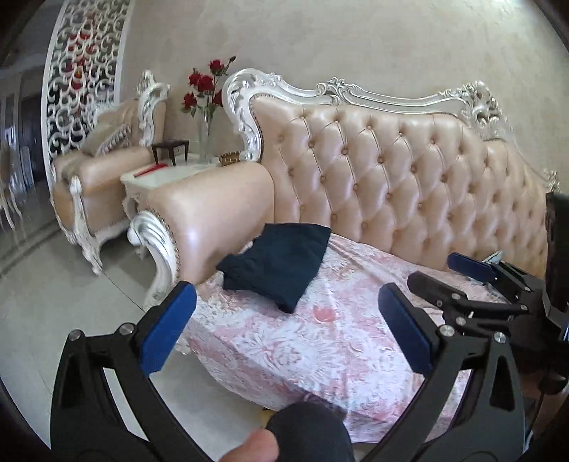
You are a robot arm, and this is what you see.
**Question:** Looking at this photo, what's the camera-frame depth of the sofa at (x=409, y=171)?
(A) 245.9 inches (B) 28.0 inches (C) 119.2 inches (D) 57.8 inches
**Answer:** (B) 28.0 inches

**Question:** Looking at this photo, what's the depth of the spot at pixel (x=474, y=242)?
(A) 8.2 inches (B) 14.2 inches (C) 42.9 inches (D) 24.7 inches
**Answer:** (D) 24.7 inches

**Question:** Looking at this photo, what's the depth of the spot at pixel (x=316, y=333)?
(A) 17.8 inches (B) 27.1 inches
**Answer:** (A) 17.8 inches

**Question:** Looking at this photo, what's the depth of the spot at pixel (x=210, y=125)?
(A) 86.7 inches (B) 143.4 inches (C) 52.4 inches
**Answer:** (C) 52.4 inches

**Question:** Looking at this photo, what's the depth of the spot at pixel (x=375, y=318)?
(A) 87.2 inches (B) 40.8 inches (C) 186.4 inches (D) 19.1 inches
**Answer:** (D) 19.1 inches

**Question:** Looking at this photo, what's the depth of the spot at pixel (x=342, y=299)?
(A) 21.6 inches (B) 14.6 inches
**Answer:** (A) 21.6 inches

